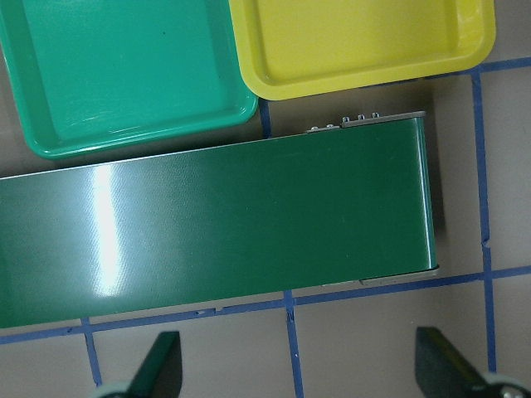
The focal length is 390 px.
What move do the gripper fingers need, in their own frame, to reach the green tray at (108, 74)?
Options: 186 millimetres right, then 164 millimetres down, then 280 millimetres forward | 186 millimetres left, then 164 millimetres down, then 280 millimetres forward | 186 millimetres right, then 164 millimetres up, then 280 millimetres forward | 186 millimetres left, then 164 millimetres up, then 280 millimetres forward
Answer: 186 millimetres left, then 164 millimetres up, then 280 millimetres forward
